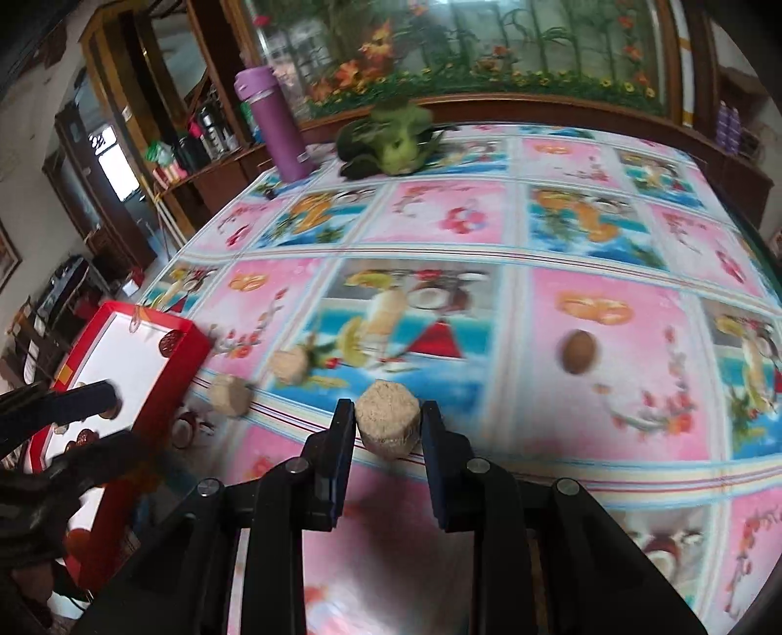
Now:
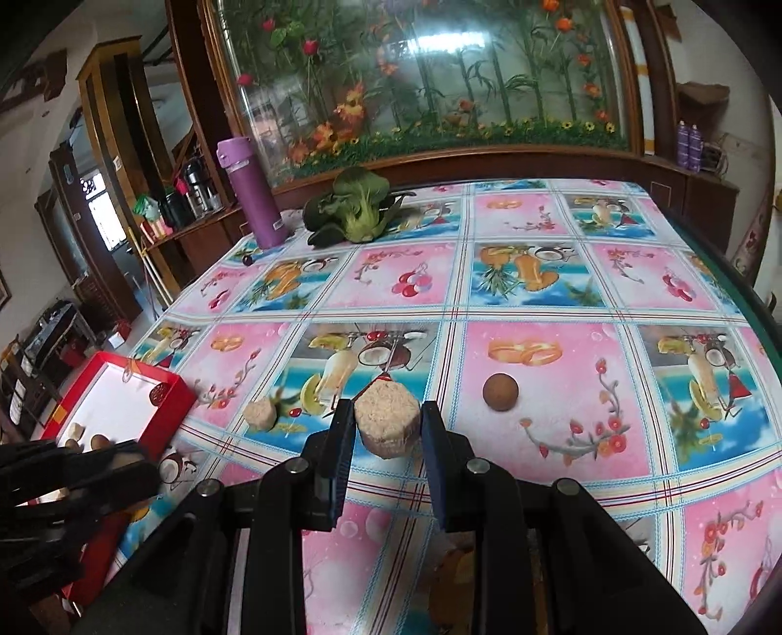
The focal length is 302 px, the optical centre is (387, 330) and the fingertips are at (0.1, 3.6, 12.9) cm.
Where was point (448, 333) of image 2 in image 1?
[512, 277]
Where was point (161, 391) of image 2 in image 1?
[172, 340]
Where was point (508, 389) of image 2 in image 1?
[584, 347]
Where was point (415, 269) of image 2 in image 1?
[465, 205]
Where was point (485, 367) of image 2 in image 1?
[555, 320]
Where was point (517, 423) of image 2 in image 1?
[590, 388]
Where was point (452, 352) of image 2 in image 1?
[517, 300]
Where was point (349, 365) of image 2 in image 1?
[397, 308]
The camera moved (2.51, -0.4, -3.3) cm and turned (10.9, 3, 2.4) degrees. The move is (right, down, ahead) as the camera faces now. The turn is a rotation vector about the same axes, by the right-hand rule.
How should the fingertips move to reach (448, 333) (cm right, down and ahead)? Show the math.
Match in image 1: (512, 277)
Lens distortion: too large to triangulate
Depth by eye ≈ 22.7 cm
Right of the camera = (x − centre x) × depth / focal length = (448 − 387) × 22.7 / 302 = 4.6 cm
Down from the camera = (y − centre y) × depth / focal length = (333 − 330) × 22.7 / 302 = 0.2 cm
Offset = (right, down, depth) − fingertips = (4.6, 0.2, 22.7) − (0.1, 3.6, 12.9) = (4.5, -3.4, 9.8) cm
If I closed now, would that point be between the fingertips? no
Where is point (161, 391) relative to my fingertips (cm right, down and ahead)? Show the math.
Match in image 1: (172, 340)
Lens distortion: too large to triangulate
Depth by eye ≈ 22.8 cm
Right of the camera ≈ -22.0 cm
Down from the camera ≈ 6.0 cm
Offset = (right, down, depth) − fingertips = (-22.0, 6.0, 22.8) − (0.1, 3.6, 12.9) = (-22.1, 2.4, 9.9) cm
If I closed now, would that point be between the fingertips? no
